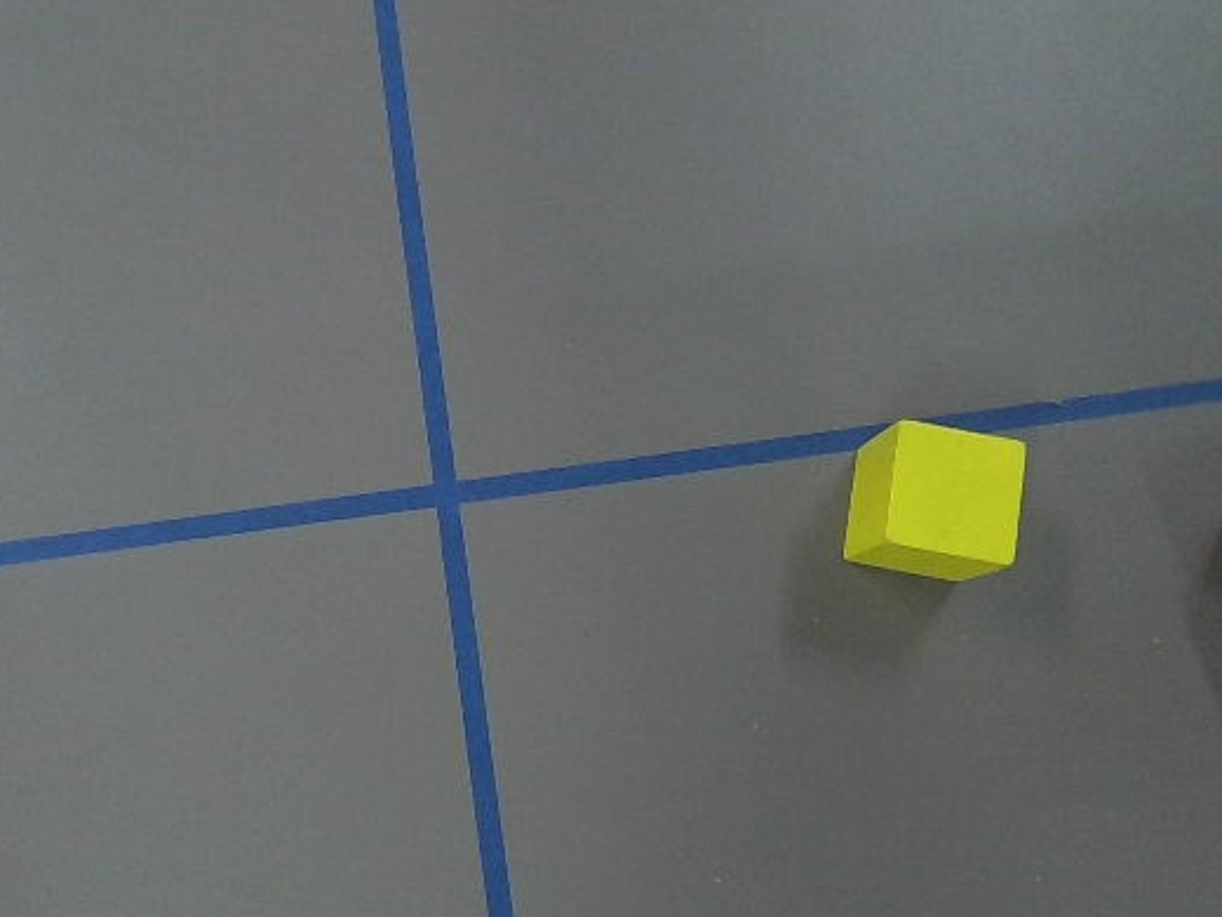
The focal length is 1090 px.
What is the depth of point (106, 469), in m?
0.48
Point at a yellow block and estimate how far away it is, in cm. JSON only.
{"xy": [934, 511], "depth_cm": 41.8}
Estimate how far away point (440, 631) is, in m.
0.46
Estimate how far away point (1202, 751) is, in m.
0.45
